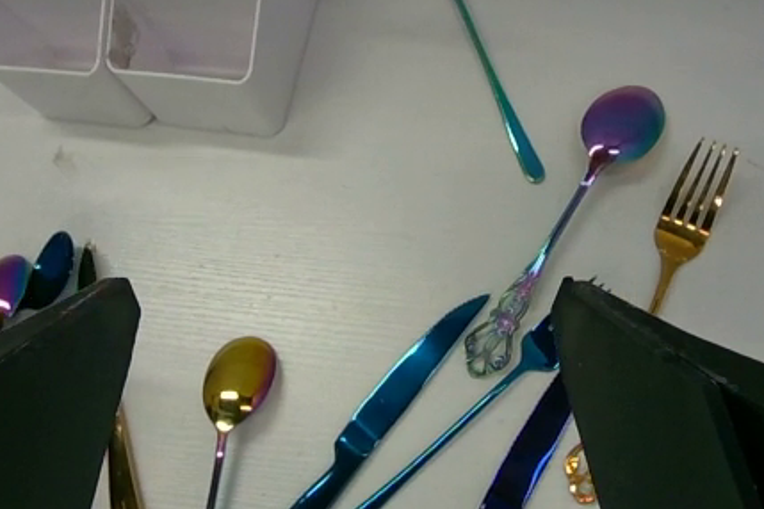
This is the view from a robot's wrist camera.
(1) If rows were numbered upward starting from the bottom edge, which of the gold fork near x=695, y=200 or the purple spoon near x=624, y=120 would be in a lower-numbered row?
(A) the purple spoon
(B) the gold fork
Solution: (B)
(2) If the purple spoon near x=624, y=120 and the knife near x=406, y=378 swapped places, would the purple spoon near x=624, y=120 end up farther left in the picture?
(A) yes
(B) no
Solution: (A)
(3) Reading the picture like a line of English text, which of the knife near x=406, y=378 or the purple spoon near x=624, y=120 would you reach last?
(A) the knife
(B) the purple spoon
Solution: (B)
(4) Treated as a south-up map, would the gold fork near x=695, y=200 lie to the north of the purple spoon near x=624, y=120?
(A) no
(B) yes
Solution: (B)
